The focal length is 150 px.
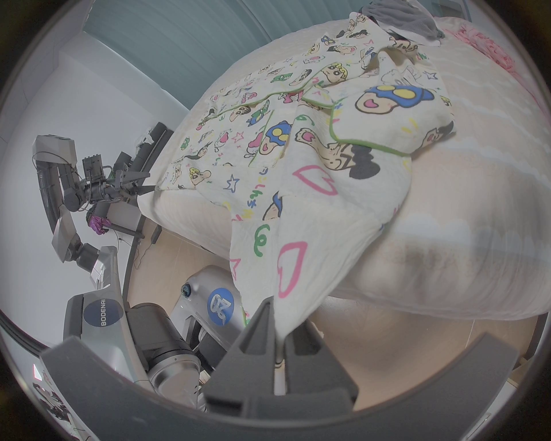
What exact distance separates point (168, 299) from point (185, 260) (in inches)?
14.27

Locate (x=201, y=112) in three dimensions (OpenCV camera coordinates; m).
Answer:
(-0.289, -0.429, 0.470)

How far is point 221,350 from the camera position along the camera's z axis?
0.314m

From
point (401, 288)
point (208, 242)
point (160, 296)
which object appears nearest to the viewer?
point (401, 288)

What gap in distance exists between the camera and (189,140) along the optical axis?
1.149ft

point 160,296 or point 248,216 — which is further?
point 160,296

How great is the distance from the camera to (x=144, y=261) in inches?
55.25

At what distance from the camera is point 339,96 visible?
0.455 ft

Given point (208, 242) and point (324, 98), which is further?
point (208, 242)

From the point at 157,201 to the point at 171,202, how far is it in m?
0.132

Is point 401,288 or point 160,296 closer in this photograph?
point 401,288

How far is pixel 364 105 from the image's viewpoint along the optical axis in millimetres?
82

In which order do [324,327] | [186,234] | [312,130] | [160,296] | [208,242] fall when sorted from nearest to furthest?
[312,130]
[208,242]
[186,234]
[324,327]
[160,296]

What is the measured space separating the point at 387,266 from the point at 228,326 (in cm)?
36.5

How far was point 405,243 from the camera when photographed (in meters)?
0.076

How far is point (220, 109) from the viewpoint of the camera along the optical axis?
0.322 meters

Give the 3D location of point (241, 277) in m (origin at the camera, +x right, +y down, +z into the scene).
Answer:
(-0.025, 0.041, 0.104)

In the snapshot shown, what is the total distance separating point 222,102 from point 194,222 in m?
0.366

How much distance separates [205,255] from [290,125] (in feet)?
2.774

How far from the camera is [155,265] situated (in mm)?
1176

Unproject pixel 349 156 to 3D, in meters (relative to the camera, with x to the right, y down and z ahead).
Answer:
(0.052, -0.045, 0.093)

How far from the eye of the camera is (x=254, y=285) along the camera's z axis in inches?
3.84

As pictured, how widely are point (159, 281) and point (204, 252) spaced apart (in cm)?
69.1
